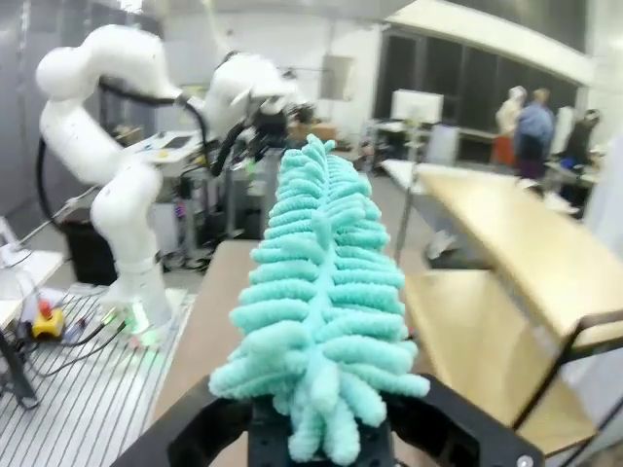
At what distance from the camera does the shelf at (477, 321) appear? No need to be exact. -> 49 cm
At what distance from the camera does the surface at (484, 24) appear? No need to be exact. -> 443 cm
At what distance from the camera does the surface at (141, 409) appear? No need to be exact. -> 62 cm
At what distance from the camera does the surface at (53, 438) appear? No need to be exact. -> 49 cm
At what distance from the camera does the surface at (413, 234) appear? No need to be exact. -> 314 cm
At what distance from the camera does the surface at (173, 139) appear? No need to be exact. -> 276 cm
